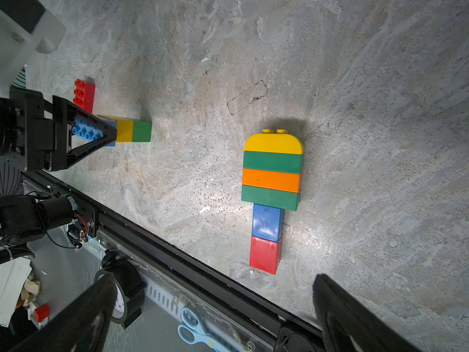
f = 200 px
> My fingers vs the green brick near (x=268, y=197): how far apart, left to right? Answer in cm. Answer in a sentence.
Compared with the fingertips, the green brick near (x=268, y=197) sits off to the side by 6.3 cm right.
> How far left/right must the TCP travel to sit in line with the red lego brick near (x=264, y=252)? Answer in cm. Answer in a sentence.
Taken left-right from the claw, the red lego brick near (x=264, y=252) is located 6.2 cm right.
> What's the approach-axis offset to the green brick near (x=268, y=197) from the fingertips? Answer in cm. Answer in a sentence.
The gripper's remaining advance to be level with the green brick near (x=268, y=197) is 13.0 cm.
> find the forward offset of the red lego brick near (x=264, y=252) from the fingertips along the approach axis
Answer in cm. Answer in a sentence.
Depth-wise, along the approach, the red lego brick near (x=264, y=252) lies in front of the fingers by 11.2 cm.
